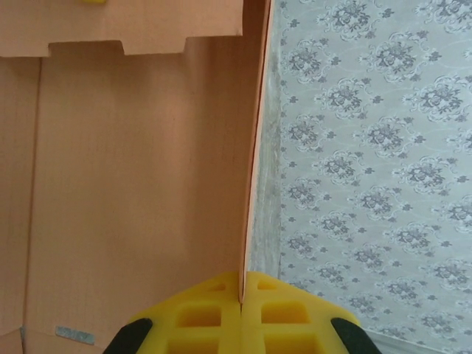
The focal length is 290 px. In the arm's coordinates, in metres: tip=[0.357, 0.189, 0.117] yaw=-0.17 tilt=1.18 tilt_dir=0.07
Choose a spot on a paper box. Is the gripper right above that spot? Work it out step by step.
Paper box: pixel (128, 162)
Going straight down, the gripper lands at: (44, 240)
Offset right in the picture ≈ 0.016 m
Offset up in the picture ≈ 0.035 m
Picture right, in the arm's axes = (cos(yaw), sin(yaw)) = (cos(-0.17), sin(-0.17)) = (0.986, -0.169)
Picture up, in the arm's axes = (-sin(yaw), cos(yaw)) = (0.169, 0.986)
Move = offset right * picture right + offset up * picture up = 0.016 * (0.986, -0.169) + 0.035 * (0.169, 0.986) = (0.022, 0.032) m
Goal = tip + move = (0.357, 0.189) + (0.022, 0.032) = (0.379, 0.221) m
Distance to move = sqrt(0.022^2 + 0.032^2) = 0.039 m
Lined up (within 0.02 m)? 0.039 >= 0.02, so no
